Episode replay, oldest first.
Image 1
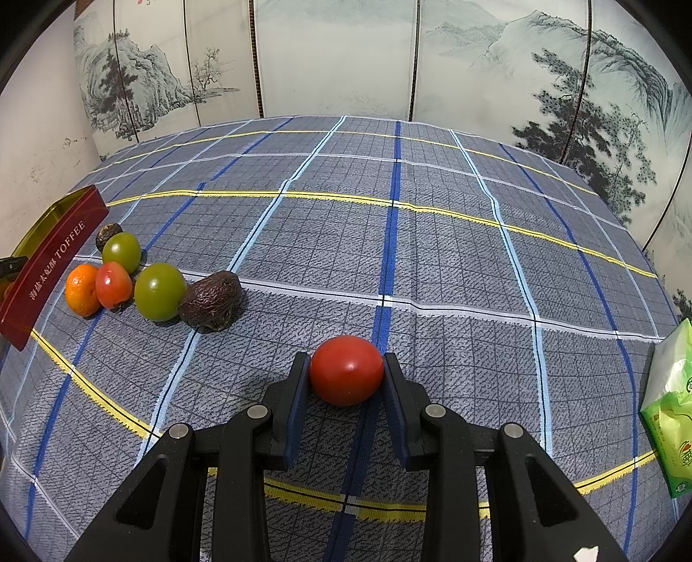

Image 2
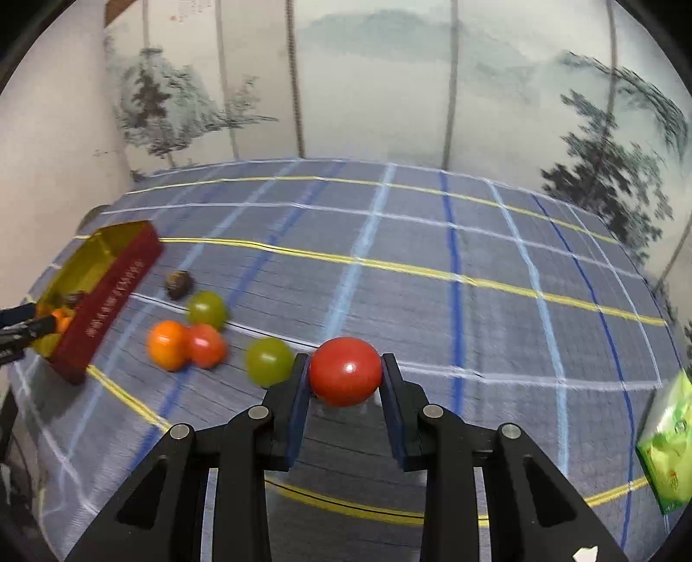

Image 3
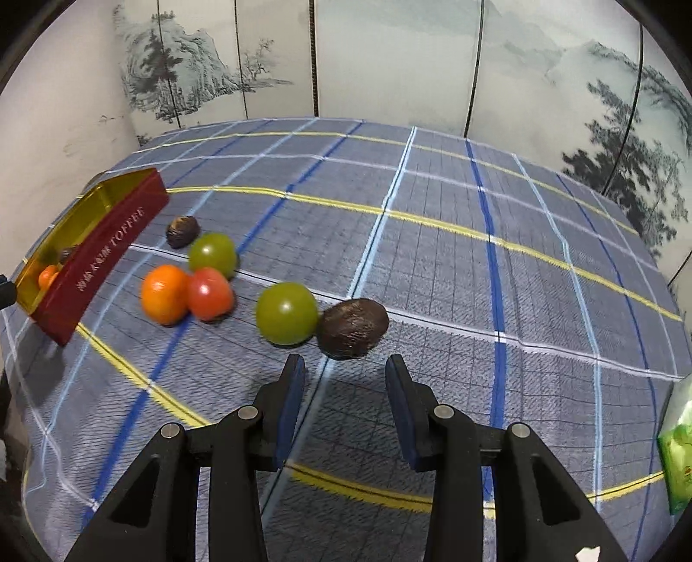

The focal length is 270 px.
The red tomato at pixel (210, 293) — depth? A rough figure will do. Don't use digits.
fifteen centimetres

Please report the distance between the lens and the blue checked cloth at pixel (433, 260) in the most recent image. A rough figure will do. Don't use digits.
twenty centimetres

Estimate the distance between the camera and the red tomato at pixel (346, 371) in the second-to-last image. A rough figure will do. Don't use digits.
ten centimetres

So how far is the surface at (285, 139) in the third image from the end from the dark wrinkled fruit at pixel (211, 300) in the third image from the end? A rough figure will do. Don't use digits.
thirty-three centimetres

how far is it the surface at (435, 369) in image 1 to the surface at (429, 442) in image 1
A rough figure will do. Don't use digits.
six centimetres

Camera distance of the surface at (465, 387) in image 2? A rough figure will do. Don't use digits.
seventeen centimetres

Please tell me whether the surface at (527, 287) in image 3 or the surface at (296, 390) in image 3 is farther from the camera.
the surface at (527, 287) in image 3

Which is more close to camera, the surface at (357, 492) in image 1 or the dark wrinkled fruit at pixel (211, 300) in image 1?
the surface at (357, 492) in image 1

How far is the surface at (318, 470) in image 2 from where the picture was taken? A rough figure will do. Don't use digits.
fourteen centimetres

